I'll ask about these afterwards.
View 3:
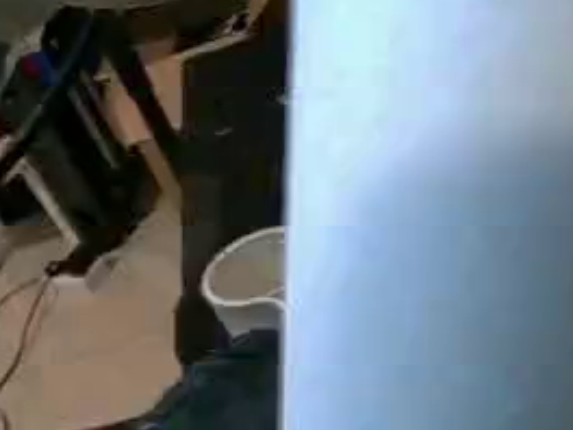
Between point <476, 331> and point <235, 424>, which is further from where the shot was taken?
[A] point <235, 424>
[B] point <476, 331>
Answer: A
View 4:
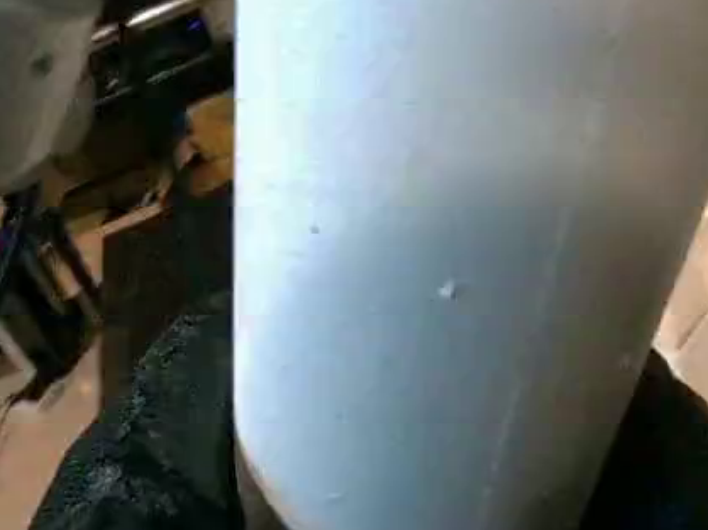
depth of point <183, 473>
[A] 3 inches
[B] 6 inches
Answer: A
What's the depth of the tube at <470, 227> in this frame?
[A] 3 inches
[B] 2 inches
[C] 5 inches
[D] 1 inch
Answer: B
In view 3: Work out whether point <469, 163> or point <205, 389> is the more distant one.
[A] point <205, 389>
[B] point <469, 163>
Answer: A
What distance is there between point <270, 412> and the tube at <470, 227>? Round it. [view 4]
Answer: 1 inch
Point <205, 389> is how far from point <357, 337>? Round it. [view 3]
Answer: 1 inch
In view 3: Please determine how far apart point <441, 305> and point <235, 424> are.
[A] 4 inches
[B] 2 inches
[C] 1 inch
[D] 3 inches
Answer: C
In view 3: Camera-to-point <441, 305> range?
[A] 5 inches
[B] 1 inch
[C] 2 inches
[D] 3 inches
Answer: C
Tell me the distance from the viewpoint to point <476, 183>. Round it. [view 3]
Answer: 2 inches
